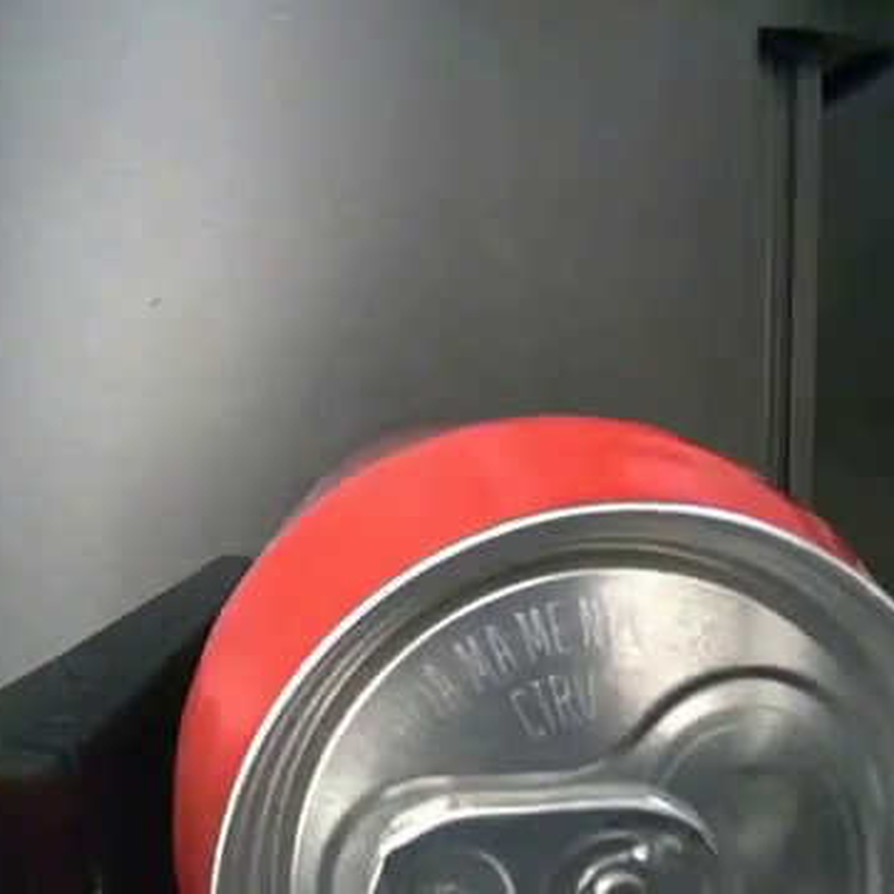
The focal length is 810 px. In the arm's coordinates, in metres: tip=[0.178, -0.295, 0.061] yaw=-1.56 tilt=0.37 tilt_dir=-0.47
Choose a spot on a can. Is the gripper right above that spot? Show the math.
Can: pixel (572, 681)
Going straight down, the gripper lands at: (501, 595)
Error right in the picture: about -0.010 m, ignoring height (the point only appears right of the landing spot because of the viewpoint)
Error up in the picture: about 0.005 m, ignoring height (the point only appears below the landing spot because of the viewpoint)
Picture right, in the arm's axes = (cos(yaw), sin(yaw)) = (cos(-1.56), sin(-1.56)) = (0.011, -1.000)
Picture up, in the arm's axes = (-sin(yaw), cos(yaw)) = (1.000, 0.011)
Move = error right * picture right + error up * picture up = -0.010 * (0.011, -1.000) + 0.005 * (1.000, 0.011) = (0.005, 0.010) m
Target = tip + move = (0.178, -0.295) + (0.005, 0.010) = (0.183, -0.285) m
Distance to move = sqrt(0.005^2 + 0.010^2) = 0.011 m
Lined up (within 0.02 m)? 0.011 < 0.02, so yes
